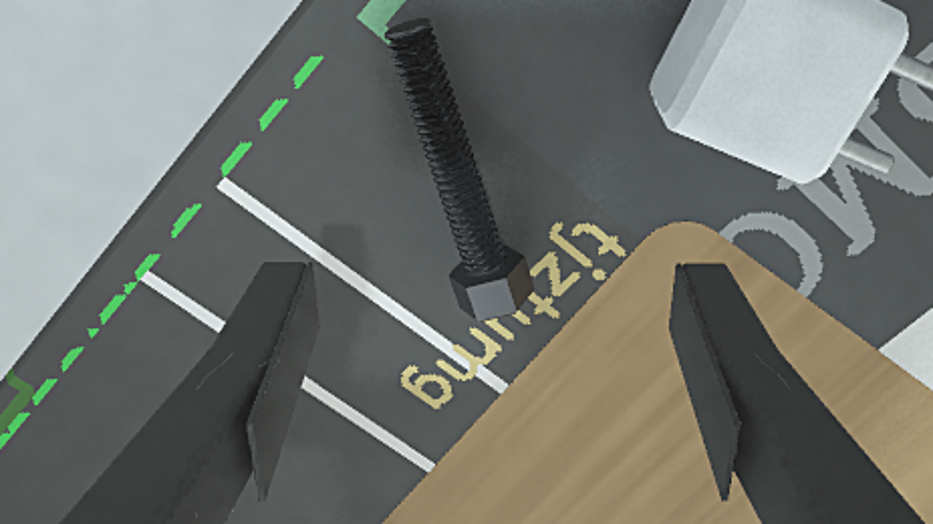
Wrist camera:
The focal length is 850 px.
Euclidean distance, fingertips → the bolt (cm)?
Roughly 3.6 cm.
How far are the fingers' ends from the plug (cm)?
Roughly 6.7 cm.
In the wrist camera image, what side-to-side and up-down translation aligns the tool tip with the spot at <432, 55> (cm)?
1.2 cm left, then 3.2 cm up.
what's the forward distance to the spot at <432, 55> from the fingertips along the tool axis
Report lengths in cm.
Roughly 3.8 cm.
